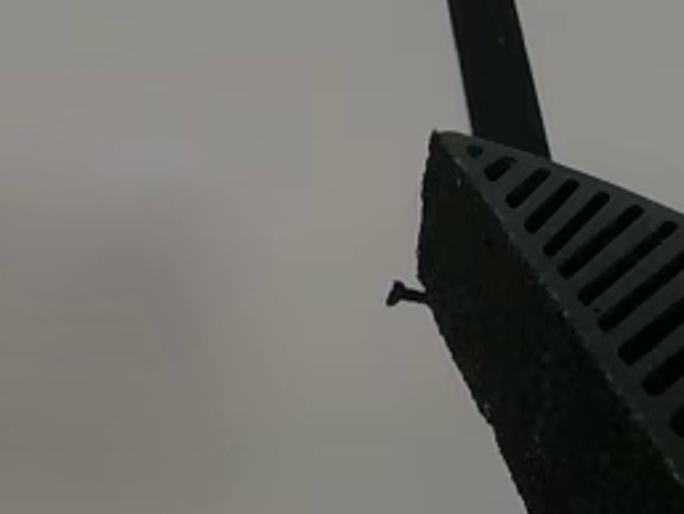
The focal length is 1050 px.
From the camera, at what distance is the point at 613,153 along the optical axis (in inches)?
14.16

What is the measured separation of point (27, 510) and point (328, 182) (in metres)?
0.137

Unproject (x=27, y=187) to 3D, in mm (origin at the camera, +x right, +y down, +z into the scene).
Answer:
(-98, -21, 316)

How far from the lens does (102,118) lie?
335 mm

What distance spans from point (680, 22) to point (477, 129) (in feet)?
0.317

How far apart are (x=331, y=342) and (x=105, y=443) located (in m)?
0.071

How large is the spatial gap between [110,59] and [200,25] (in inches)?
1.42

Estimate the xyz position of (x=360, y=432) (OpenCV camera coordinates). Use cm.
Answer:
(0.4, 4.7, 29.2)

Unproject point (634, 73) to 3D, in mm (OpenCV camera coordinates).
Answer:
(99, -64, 381)

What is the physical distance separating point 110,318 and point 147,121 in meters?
0.074

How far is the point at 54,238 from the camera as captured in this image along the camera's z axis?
308 millimetres

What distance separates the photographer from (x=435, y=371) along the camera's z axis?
1.003 ft

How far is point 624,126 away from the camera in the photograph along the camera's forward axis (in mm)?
367

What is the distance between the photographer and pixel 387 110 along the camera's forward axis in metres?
0.355

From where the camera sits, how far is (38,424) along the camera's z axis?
0.907 feet

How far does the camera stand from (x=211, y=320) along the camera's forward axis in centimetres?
30.2

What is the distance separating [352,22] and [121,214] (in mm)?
116

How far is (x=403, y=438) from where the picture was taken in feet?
0.964
